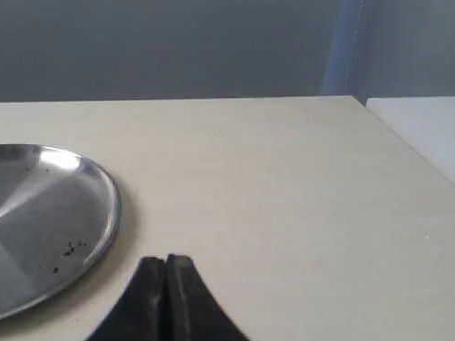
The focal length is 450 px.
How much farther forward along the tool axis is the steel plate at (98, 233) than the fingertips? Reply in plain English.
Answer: About 251 millimeters along the axis.
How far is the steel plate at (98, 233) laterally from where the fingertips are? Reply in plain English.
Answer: 59 millimeters left.
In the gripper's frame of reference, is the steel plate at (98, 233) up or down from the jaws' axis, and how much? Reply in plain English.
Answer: You'd move 119 millimeters down.
